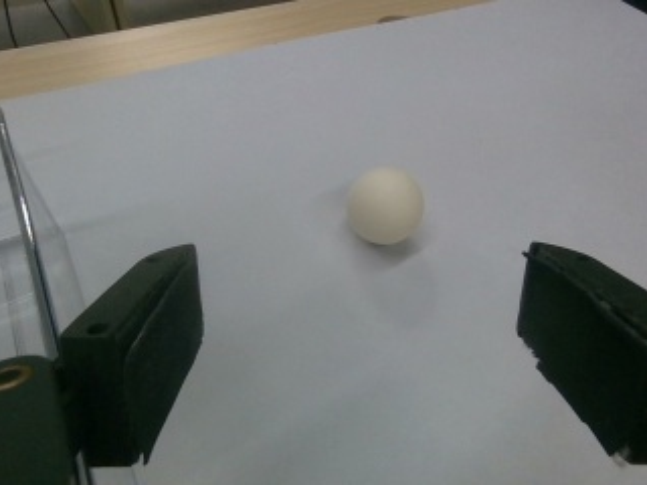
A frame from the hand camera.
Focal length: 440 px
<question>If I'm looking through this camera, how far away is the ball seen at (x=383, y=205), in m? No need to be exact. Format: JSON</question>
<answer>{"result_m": 0.21}</answer>
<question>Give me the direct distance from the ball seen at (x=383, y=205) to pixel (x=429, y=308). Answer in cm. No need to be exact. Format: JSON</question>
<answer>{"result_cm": 6}</answer>
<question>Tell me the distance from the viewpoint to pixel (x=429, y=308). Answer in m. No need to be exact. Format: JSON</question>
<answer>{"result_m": 0.22}</answer>
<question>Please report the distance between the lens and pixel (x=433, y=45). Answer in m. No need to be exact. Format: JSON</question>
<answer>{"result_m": 0.38}</answer>
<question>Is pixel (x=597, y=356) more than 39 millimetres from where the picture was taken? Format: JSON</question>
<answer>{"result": true}</answer>
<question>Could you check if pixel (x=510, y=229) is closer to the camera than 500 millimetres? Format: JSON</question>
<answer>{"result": true}</answer>
